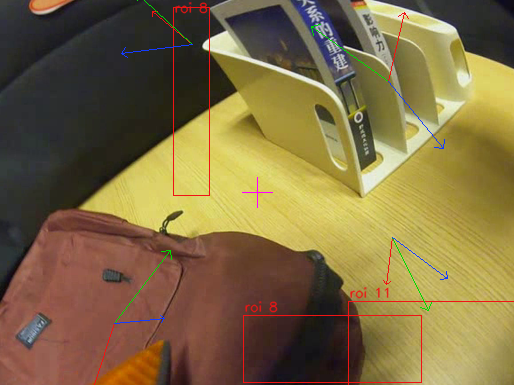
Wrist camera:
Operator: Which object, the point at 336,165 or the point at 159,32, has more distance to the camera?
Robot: The point at 159,32.
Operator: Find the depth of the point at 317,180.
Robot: 345 mm.
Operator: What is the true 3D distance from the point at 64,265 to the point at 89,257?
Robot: 43 mm.
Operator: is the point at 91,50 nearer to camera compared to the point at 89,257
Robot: Nope.
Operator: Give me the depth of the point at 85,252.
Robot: 273 mm.
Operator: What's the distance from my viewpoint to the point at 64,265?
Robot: 267 mm.
